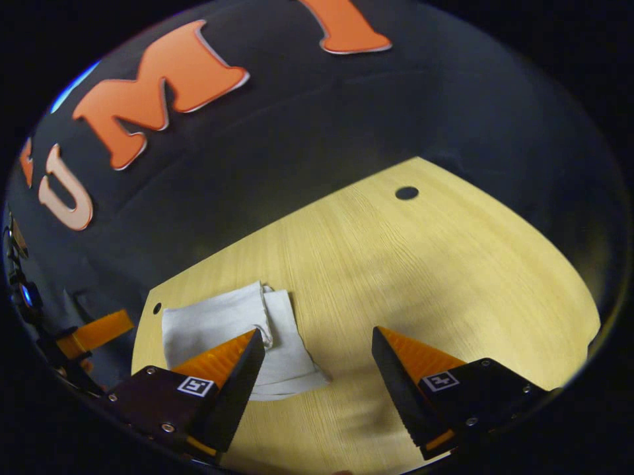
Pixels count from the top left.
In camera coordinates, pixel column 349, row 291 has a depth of 13 inches.
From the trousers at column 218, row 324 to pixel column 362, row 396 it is 11 inches.
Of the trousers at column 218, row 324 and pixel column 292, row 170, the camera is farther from pixel column 292, row 170.
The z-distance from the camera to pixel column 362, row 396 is 7 inches.
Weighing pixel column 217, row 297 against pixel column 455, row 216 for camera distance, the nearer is pixel column 455, row 216.
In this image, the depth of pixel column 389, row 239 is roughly 15 inches.
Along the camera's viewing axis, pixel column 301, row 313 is 13 inches out.
